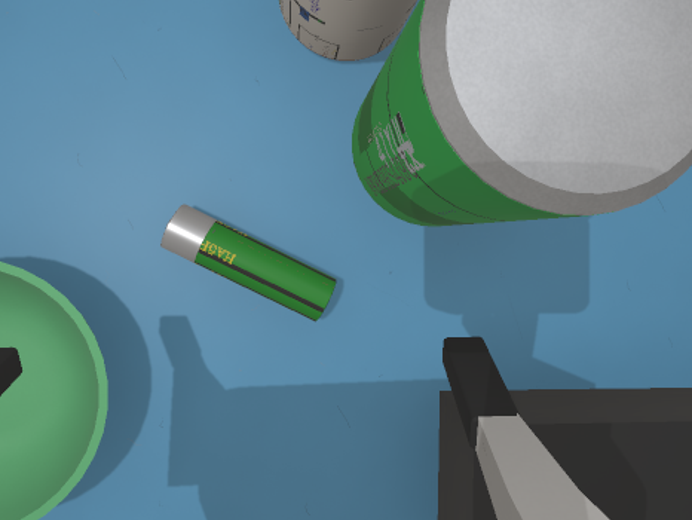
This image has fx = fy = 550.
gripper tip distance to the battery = 7.4 centimetres
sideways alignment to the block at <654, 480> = right by 13.5 centimetres
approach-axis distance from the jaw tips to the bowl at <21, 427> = 5.8 centimetres
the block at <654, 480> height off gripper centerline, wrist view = down by 7.6 centimetres
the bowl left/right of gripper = left
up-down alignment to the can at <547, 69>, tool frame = up by 6.5 centimetres
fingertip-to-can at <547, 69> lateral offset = right by 6.5 centimetres
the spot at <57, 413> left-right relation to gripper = left
